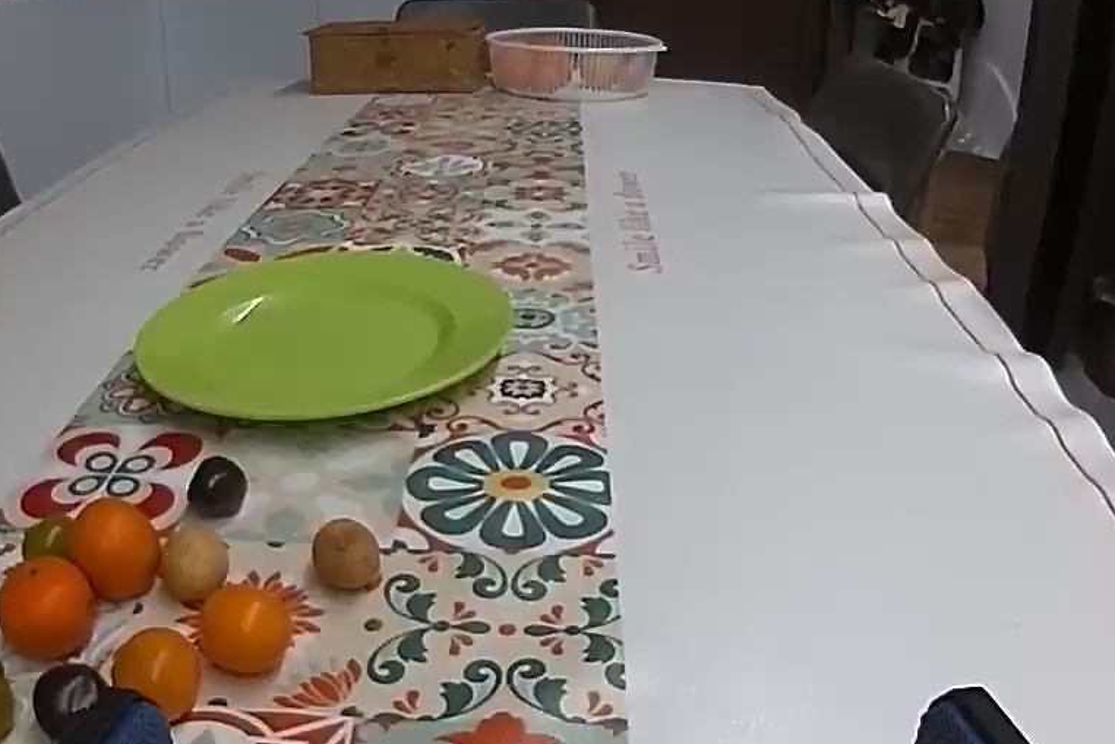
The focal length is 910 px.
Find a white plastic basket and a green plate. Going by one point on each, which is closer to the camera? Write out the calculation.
White plastic basket: pixel (543, 63), depth ≈ 117.8 cm
Green plate: pixel (324, 334), depth ≈ 52.7 cm
Compare the depths: 52.7 < 117.8
Closer to the camera: green plate
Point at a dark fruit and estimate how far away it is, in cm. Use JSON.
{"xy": [218, 485], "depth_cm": 37.1}
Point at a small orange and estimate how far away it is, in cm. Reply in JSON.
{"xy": [47, 598], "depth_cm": 29.0}
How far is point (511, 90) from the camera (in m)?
1.23
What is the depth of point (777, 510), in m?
0.40
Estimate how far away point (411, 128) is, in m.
1.03
